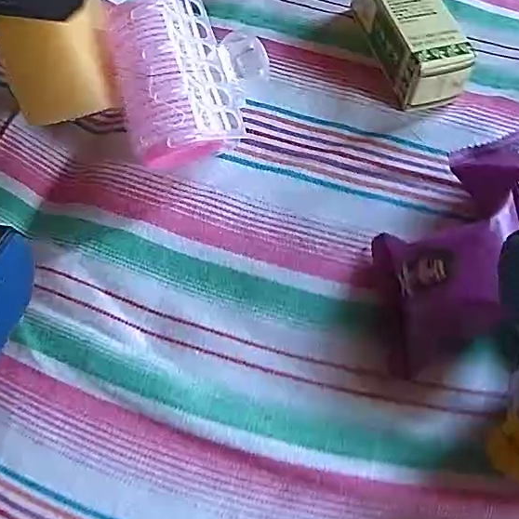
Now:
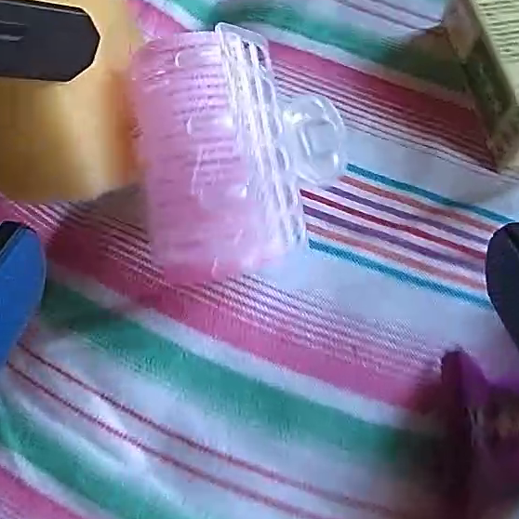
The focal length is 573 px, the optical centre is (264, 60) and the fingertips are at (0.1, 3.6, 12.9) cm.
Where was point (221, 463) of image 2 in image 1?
[207, 336]
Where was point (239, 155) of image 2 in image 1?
[179, 68]
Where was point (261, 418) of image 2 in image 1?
[235, 297]
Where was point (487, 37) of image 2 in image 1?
[384, 7]
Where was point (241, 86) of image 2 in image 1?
[178, 26]
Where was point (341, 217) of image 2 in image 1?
[281, 146]
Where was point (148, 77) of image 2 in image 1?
[117, 29]
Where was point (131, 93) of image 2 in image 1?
[109, 43]
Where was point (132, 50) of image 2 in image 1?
[107, 16]
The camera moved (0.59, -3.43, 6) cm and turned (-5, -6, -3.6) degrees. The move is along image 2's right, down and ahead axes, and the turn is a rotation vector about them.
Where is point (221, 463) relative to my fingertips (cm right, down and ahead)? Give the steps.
In image 1: (207, 336)
Lens distortion: too large to triangulate
Estimated depth ≈ 13.2 cm
Right of the camera ≈ -1.2 cm
Down from the camera ≈ 11.4 cm
From the fingertips = (right, down, depth) - fingertips = (-1.2, 11.4, 13.2) - (0.1, 3.6, 12.9) = (-1.3, 7.8, 0.3) cm
Between the fingers? no
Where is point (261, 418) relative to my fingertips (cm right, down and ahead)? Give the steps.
In image 1: (235, 297)
Lens distortion: too large to triangulate
Estimated depth ≈ 14.1 cm
Right of the camera ≈ -0.1 cm
Down from the camera ≈ 10.2 cm
From the fingertips = (right, down, depth) - fingertips = (-0.1, 10.2, 14.1) - (0.1, 3.6, 12.9) = (-0.2, 6.6, 1.2) cm
Between the fingers? no
